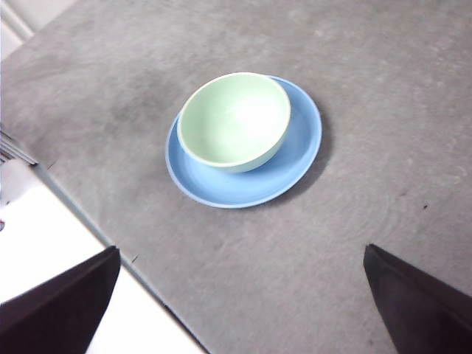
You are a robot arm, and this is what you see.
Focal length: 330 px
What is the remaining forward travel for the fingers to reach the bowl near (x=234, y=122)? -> 13.2 in
